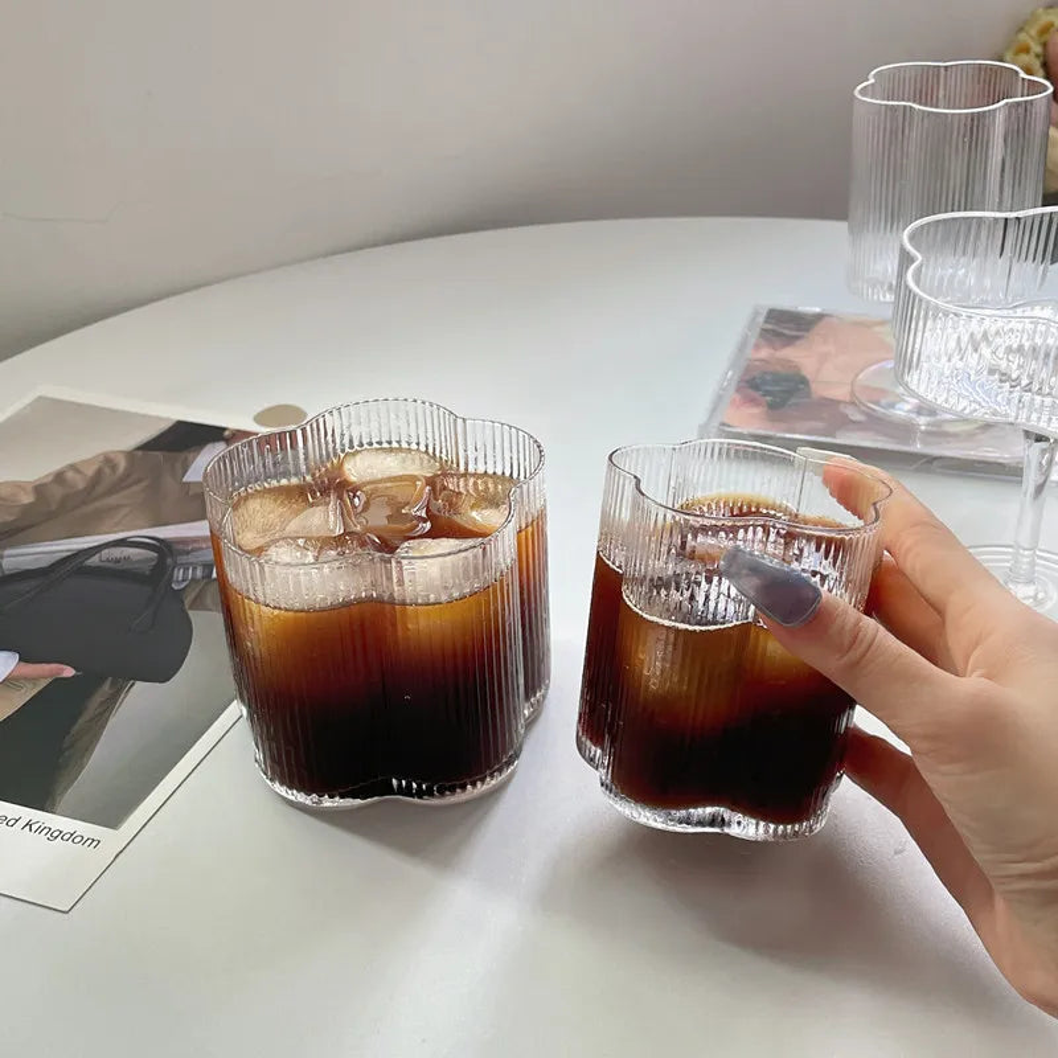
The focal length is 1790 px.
the ribbed glass cup at pixel column 386, row 622 - width (centimetres)	8
the wine glass at pixel column 935, row 176 - width (centimetres)	7
the ice cube at pixel column 388, row 464 distance to camera (centimetres)	49
